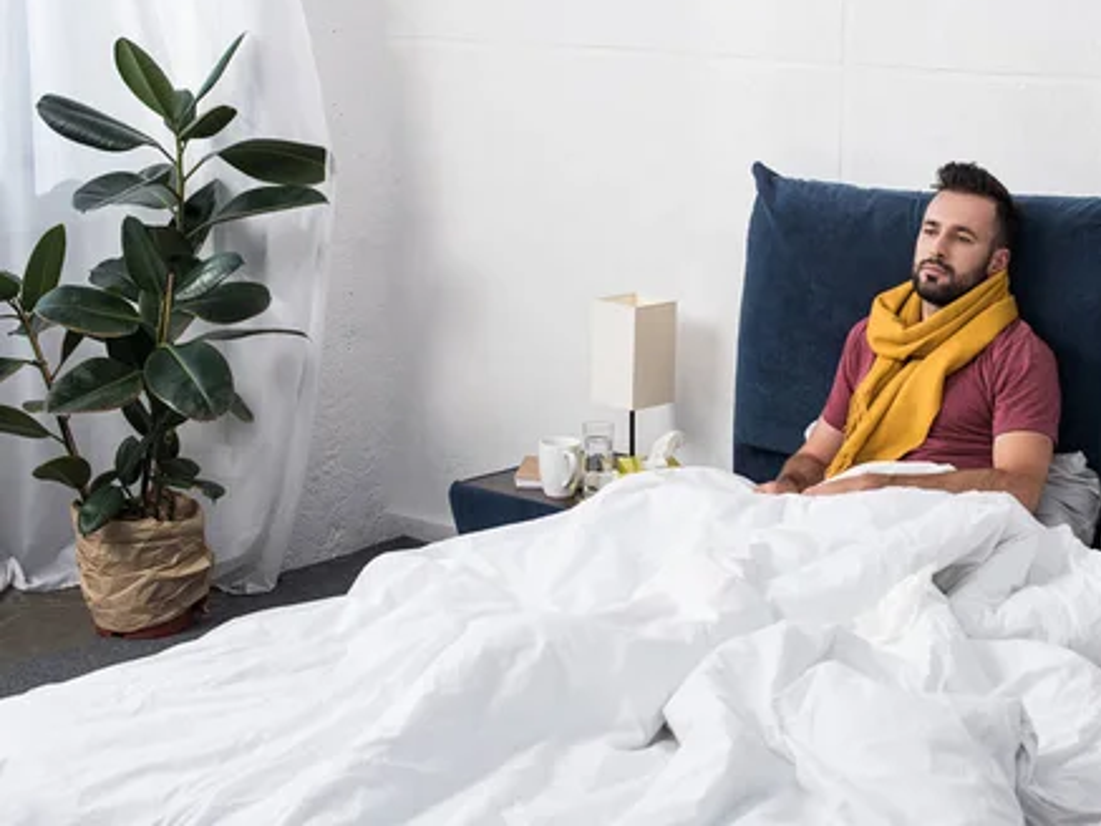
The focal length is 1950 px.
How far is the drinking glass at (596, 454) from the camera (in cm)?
425.4
